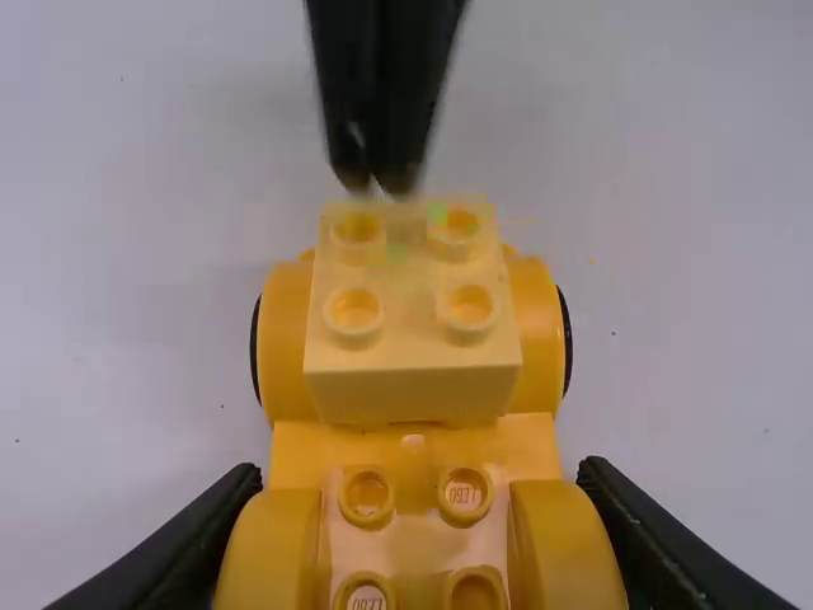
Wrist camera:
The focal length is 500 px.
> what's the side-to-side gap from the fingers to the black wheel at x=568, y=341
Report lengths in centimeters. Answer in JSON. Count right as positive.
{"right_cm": 2.9}
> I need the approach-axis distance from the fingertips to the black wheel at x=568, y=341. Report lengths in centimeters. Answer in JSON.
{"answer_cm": 1.4}
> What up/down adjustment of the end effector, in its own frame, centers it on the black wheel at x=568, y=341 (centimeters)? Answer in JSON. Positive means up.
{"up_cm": 2.5}
